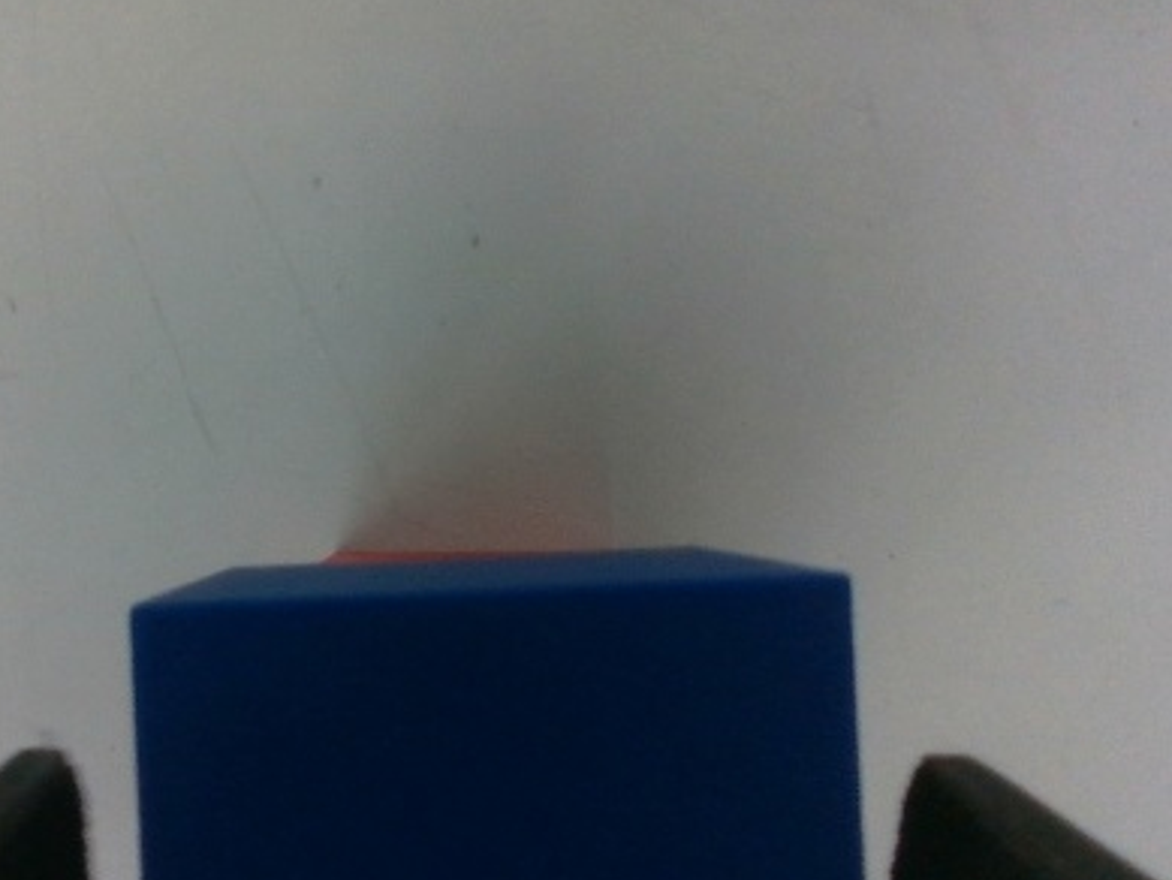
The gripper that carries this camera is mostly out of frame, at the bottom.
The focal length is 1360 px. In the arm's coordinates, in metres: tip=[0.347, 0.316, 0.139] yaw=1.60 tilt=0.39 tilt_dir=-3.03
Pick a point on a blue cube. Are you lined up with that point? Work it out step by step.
Blue cube: pixel (495, 794)
Going straight down, the gripper lands at: (478, 846)
Offset right in the picture ≈ 0.001 m
Offset up in the picture ≈ 0.005 m
Picture right, in the arm's axes = (cos(yaw), sin(yaw)) = (cos(1.60), sin(1.60)) = (-0.029, 1.000)
Picture up, in the arm's axes = (-sin(yaw), cos(yaw)) = (-1.000, -0.029)
Move = offset right × picture right + offset up × picture up = 0.001 × (-0.029, 1.000) + 0.005 × (-1.000, -0.029) = (-0.005, 0.001) m
Target = tip + move = (0.347, 0.316) + (-0.005, 0.001) = (0.342, 0.317) m
Distance to move = √((-0.005)² + 0.001²) = 0.005 m
Lined up (within 0.02 m)? 0.005 < 0.02, so yes
